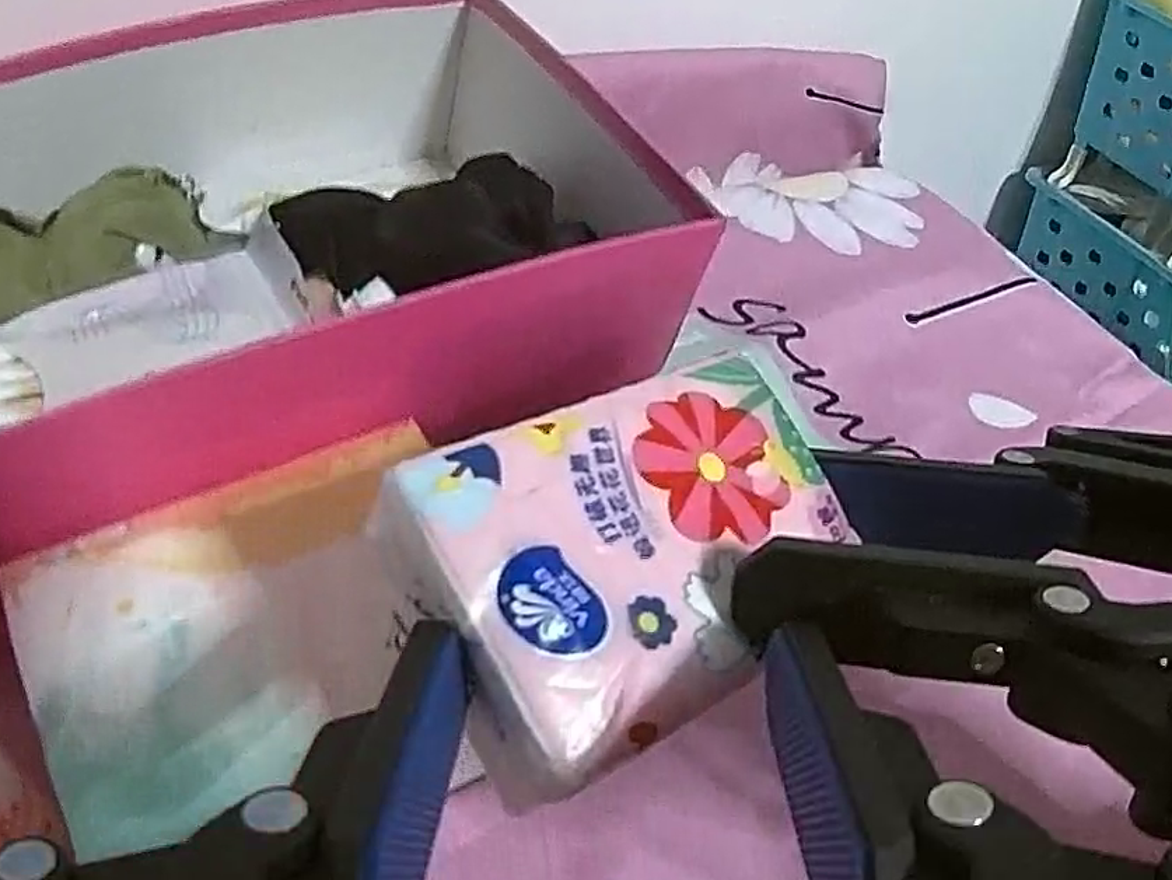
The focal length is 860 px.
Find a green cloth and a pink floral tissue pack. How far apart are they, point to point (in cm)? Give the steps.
Green cloth: pixel (20, 251), depth: about 22.8 cm
Pink floral tissue pack: pixel (608, 587), depth: about 12.2 cm
Gap across the image: about 20.8 cm
Depth gap = 22.8 - 12.2 = 10.6 cm
Distance = sqrt(gap across the image^2 + depth gap^2) = sqrt(20.8^2 + 10.6^2) = 23.3 cm
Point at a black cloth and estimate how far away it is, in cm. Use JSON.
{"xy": [426, 223], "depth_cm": 25.8}
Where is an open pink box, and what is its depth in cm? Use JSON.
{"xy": [258, 419], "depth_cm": 19.8}
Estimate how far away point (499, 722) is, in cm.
11.7
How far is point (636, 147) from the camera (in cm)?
28.2
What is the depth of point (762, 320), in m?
0.379
